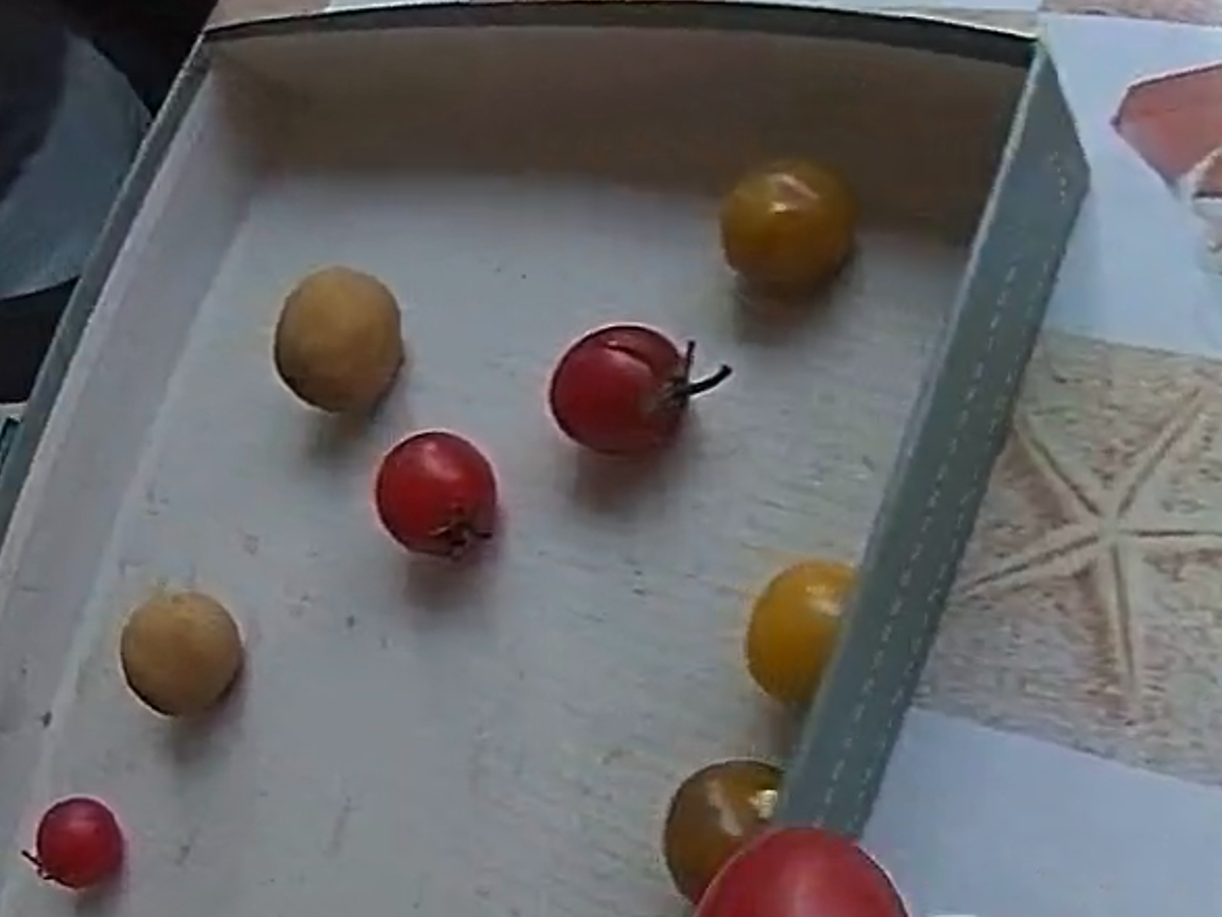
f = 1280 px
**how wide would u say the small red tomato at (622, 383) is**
about 0.023 metres

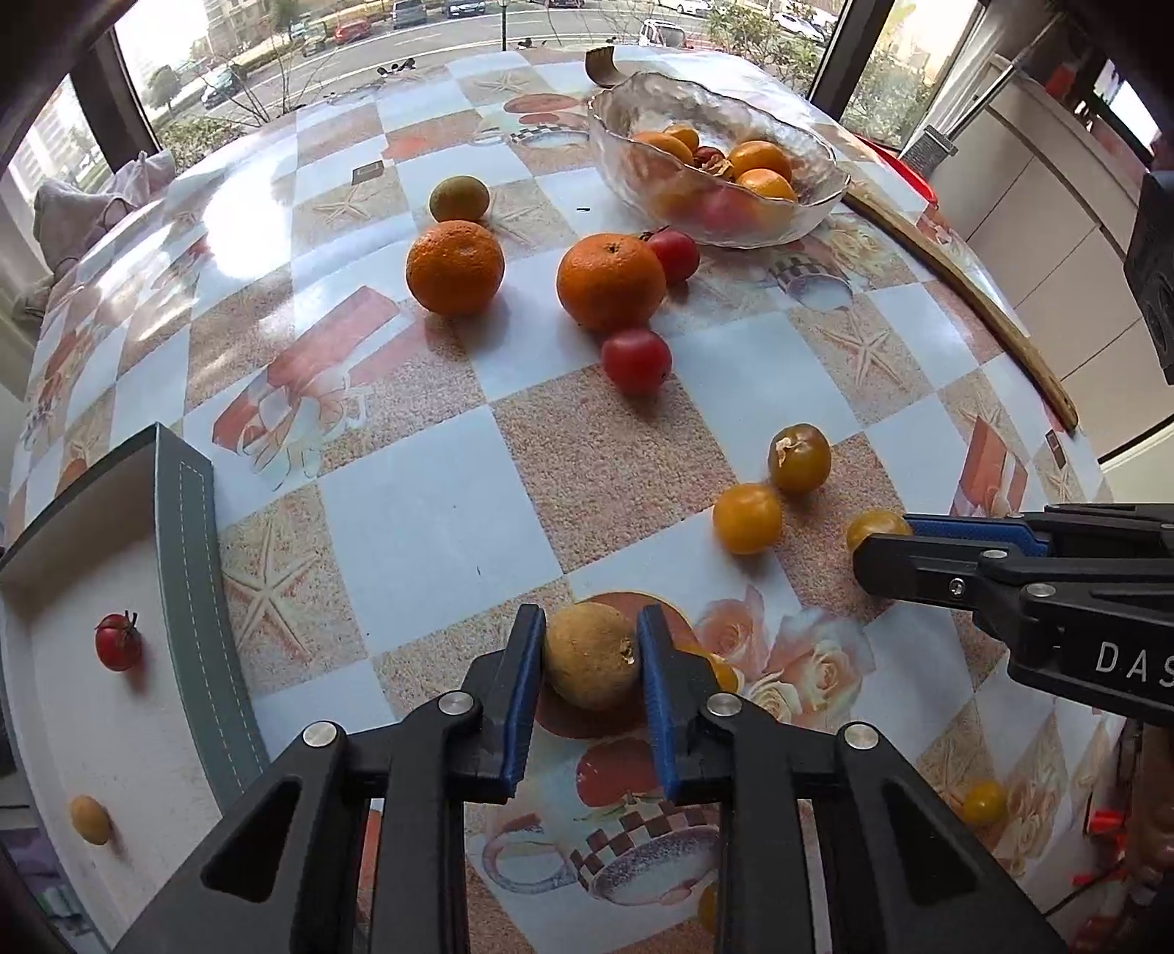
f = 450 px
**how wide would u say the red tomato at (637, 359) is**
about 0.023 metres

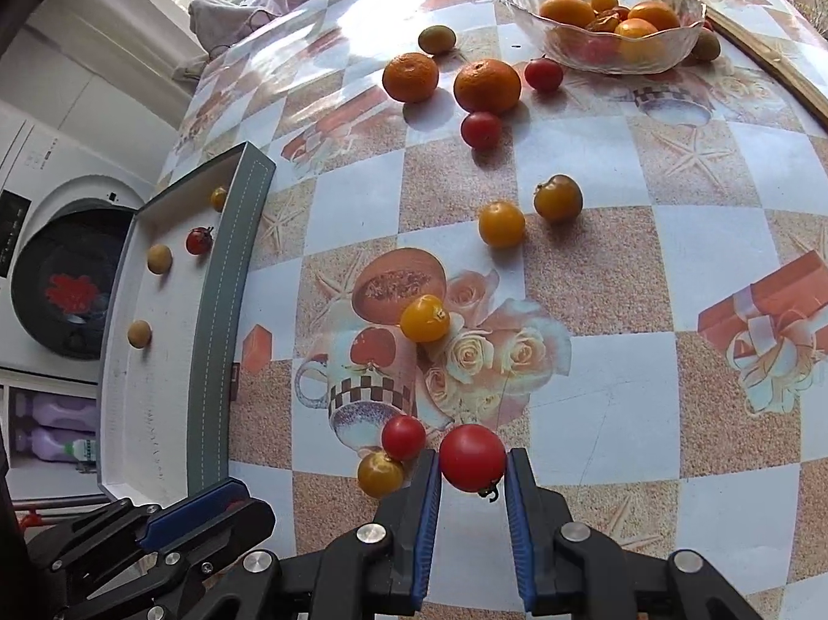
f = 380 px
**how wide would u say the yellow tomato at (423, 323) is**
about 0.022 metres

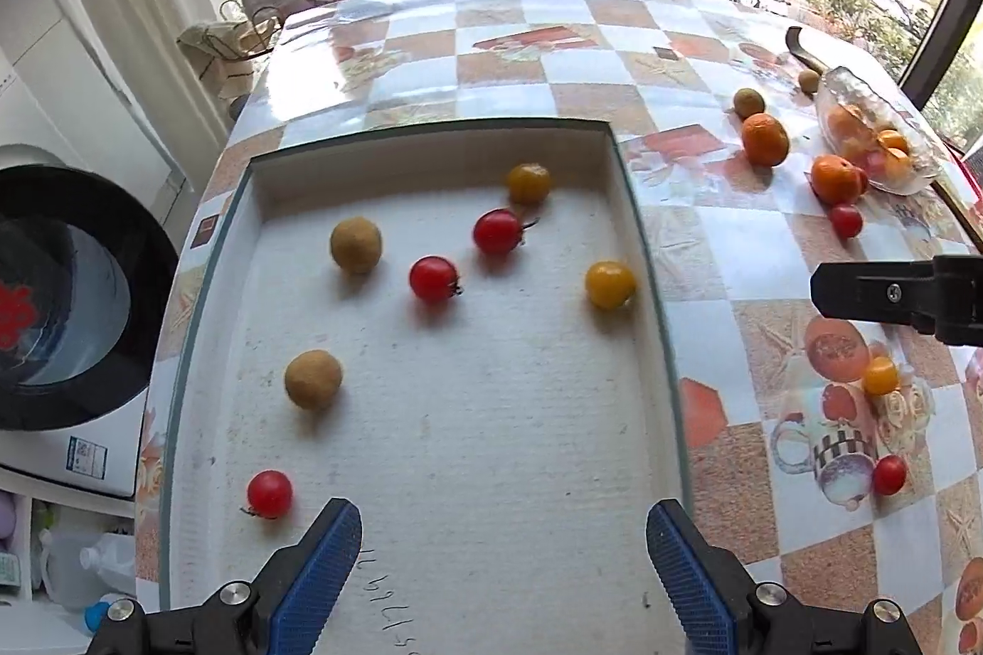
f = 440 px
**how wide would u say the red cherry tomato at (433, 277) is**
about 0.021 metres

